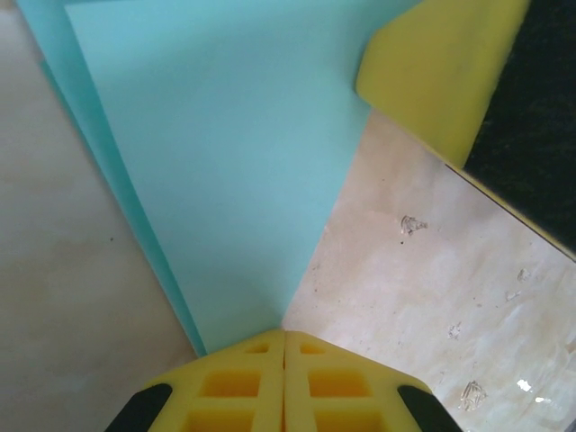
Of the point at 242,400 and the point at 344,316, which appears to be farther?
the point at 344,316

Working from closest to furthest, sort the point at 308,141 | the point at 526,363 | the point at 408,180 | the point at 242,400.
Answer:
1. the point at 242,400
2. the point at 308,141
3. the point at 408,180
4. the point at 526,363

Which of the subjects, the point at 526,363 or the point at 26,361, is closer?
the point at 26,361

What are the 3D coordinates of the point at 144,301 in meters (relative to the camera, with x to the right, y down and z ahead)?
(-0.029, 0.017, 0.074)

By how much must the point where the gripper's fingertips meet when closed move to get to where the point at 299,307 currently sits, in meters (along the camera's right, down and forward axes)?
(0.004, -0.010, 0.002)

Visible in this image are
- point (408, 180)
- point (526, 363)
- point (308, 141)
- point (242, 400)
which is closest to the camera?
point (242, 400)

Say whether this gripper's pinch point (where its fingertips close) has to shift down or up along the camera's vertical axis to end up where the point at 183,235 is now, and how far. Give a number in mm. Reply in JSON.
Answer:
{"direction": "up", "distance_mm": 31}

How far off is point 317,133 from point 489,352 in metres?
0.133

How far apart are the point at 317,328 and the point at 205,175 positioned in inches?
2.15

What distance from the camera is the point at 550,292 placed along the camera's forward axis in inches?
6.73

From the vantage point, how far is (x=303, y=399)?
6.0 centimetres

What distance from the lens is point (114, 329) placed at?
73 millimetres

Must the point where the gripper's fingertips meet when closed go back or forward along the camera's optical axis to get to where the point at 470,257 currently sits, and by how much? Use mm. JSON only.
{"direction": "forward", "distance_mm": 36}

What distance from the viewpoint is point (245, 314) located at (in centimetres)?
8.7

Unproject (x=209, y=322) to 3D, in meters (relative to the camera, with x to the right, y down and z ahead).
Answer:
(-0.017, 0.024, 0.083)

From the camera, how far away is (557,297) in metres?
0.177

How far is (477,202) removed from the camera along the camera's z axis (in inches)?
4.91

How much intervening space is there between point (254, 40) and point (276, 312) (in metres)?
0.064

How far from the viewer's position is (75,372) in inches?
2.78

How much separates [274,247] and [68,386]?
52 mm

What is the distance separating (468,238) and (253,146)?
9.1cm

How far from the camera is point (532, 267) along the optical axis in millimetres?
156

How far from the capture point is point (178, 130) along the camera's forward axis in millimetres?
70

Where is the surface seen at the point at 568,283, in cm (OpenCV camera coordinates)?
(14.7, 3.3, 17.9)

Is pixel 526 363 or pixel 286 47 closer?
pixel 286 47

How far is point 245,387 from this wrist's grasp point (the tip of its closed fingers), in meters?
0.023

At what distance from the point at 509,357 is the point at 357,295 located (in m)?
0.112
